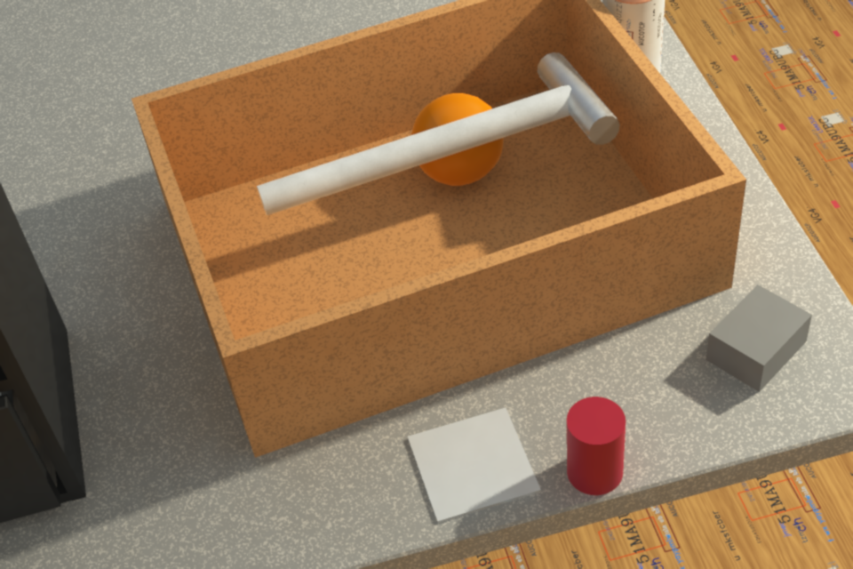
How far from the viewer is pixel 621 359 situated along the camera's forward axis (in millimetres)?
1009

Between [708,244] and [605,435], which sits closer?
[605,435]

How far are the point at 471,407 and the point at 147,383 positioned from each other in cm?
25.8

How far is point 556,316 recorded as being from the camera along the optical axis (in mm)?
991

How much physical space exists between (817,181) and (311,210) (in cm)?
125.6

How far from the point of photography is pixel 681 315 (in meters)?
1.034

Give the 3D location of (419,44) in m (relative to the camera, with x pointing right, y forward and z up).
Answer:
(-0.006, 1.137, 0.208)

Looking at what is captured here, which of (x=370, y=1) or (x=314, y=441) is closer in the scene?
(x=314, y=441)

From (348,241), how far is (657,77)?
0.951ft

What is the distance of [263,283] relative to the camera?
1090 mm

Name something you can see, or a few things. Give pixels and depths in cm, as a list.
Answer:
- block (758, 337): 97.2 cm
- tile (473, 465): 95.3 cm

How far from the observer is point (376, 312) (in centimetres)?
91.2

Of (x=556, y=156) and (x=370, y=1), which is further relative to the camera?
(x=370, y=1)

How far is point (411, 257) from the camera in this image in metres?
1.096

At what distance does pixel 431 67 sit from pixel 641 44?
185 mm

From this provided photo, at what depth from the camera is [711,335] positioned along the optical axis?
978mm

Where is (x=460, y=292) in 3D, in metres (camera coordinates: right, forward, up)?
(0.024, 0.930, -0.005)

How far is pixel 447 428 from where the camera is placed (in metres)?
0.977
